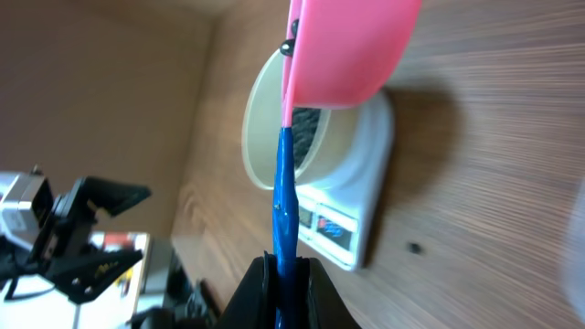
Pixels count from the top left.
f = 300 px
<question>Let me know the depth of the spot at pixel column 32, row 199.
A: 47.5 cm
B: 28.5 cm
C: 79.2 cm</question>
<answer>B</answer>
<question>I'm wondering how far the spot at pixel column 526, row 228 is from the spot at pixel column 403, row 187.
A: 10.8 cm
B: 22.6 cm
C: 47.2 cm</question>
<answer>A</answer>
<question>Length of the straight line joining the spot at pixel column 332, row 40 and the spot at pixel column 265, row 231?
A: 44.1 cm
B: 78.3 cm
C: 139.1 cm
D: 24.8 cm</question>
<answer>A</answer>
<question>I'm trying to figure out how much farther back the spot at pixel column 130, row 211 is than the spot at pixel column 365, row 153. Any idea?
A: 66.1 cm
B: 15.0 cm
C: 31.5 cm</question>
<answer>A</answer>
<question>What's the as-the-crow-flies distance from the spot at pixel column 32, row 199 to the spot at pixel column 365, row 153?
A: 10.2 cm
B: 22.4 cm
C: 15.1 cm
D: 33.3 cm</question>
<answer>D</answer>
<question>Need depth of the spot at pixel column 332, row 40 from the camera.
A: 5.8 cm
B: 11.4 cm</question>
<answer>B</answer>
